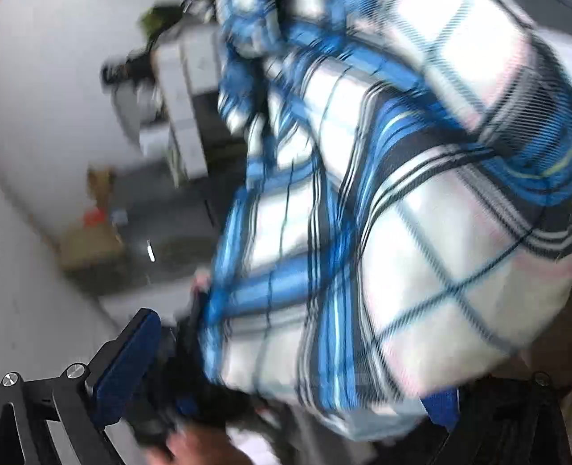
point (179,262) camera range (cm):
265.2
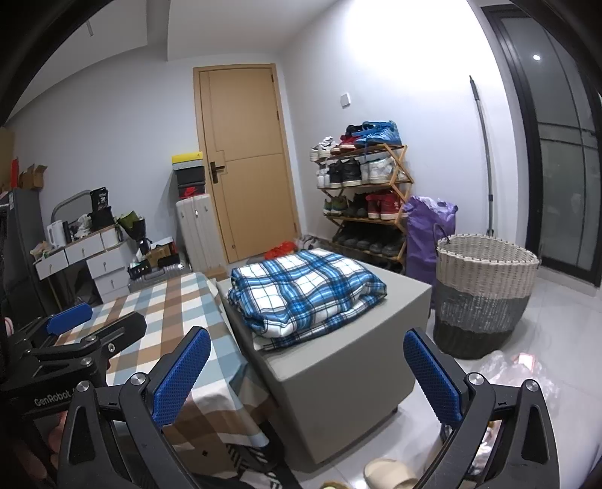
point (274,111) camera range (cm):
206.9
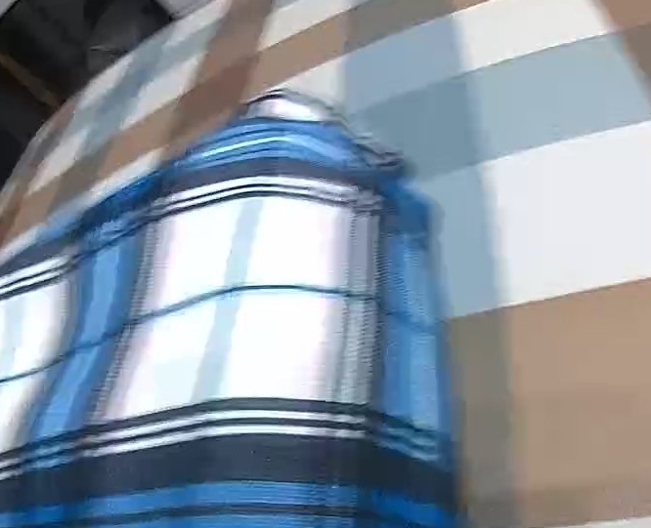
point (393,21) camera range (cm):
29.4
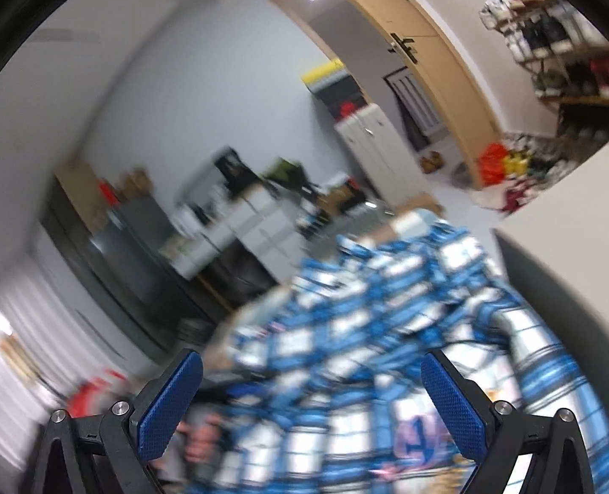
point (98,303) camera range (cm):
217.2
